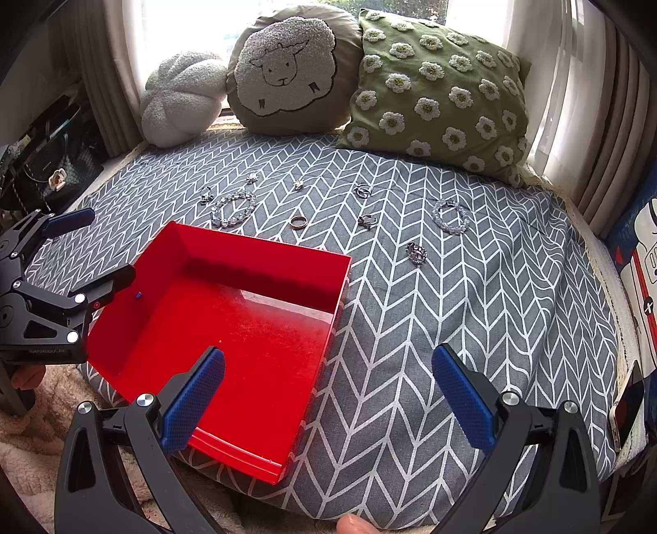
How much distance separates the camera from the grey chevron cushion at (472, 329) in cm? No need to be exact.
Answer: Roughly 22 cm.
What is the depth value of the empty red tray at (263, 255) in cm? No need to be exact.
Answer: Roughly 23 cm.
For this image, determine the depth of the spot at (182, 211). In cm, please. No need to be exact.
Answer: Roughly 34 cm.
What's the camera depth reading for the spot at (139, 159) in cm? No need to be exact.
Answer: Roughly 49 cm.
depth from camera for the spot at (435, 256)
In cm, please. No need to be exact.
Answer: Roughly 28 cm.
Estimate how far the grey chevron cushion at (472, 329) lies from the empty red tray at (263, 255) in the physical scene. In cm, please. No need to be exact.
Answer: Roughly 22 cm.
Verify: the spot at (542, 244) has smaller depth from the camera than the spot at (306, 392).
Answer: Nope.
